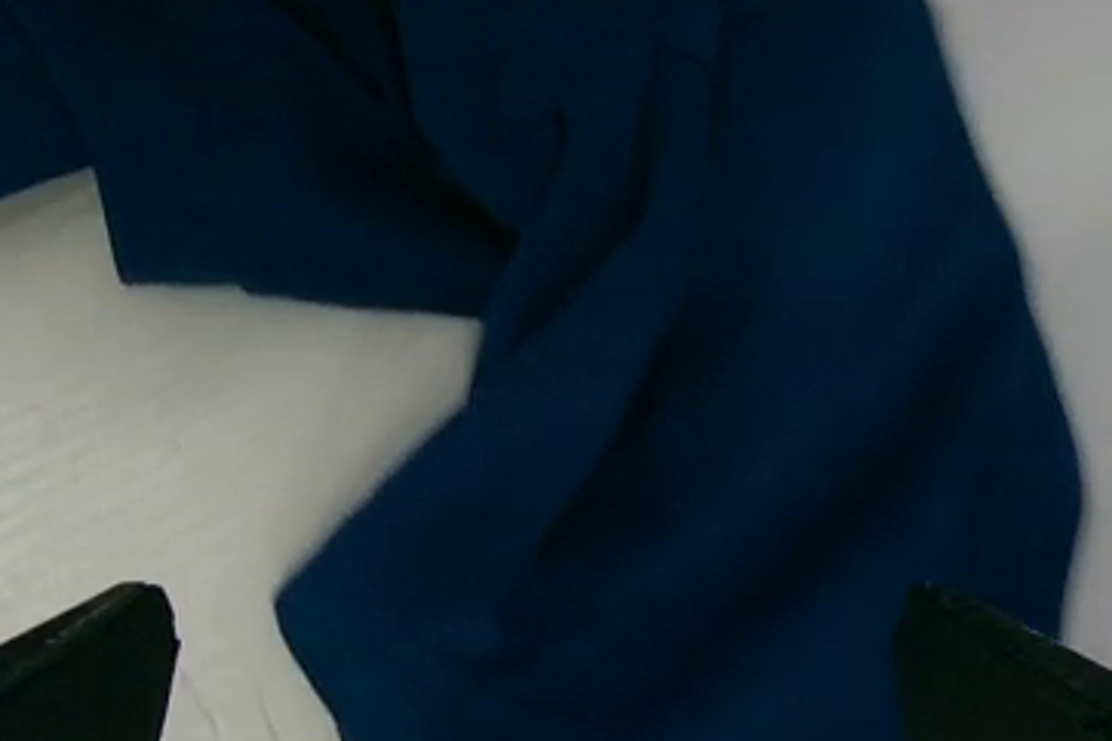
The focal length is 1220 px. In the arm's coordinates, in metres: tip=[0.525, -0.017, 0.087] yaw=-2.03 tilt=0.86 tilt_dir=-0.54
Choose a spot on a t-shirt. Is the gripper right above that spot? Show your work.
T-shirt: pixel (723, 388)
Going straight down, the gripper lands at: (499, 558)
Gap right in the image: about 0.044 m
Gap up in the image: about 0.031 m
Image right, in the arm's axes = (cos(yaw), sin(yaw)) = (cos(-2.03), sin(-2.03)) = (-0.443, -0.896)
Image up, in the arm's axes = (-sin(yaw), cos(yaw)) = (0.896, -0.443)
Move = gap right * image right + gap up * image up = 0.044 * (-0.443, -0.896) + 0.031 * (0.896, -0.443) = (0.008, -0.053) m
New position = tip + move = (0.525, -0.017) + (0.008, -0.053) = (0.533, -0.070) m
Length of the move = sqrt(0.008^2 + (-0.053)^2) = 0.054 m
Lined up (within 0.02 m)? 0.054 >= 0.02, so no
